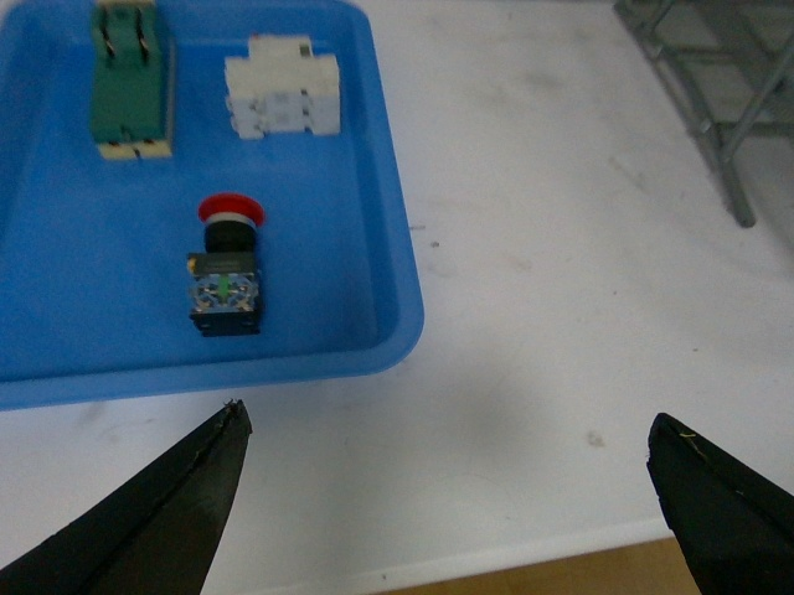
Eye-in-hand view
### Identify whether the blue tray at <97, 234> is left or right of the gripper in the image.
left

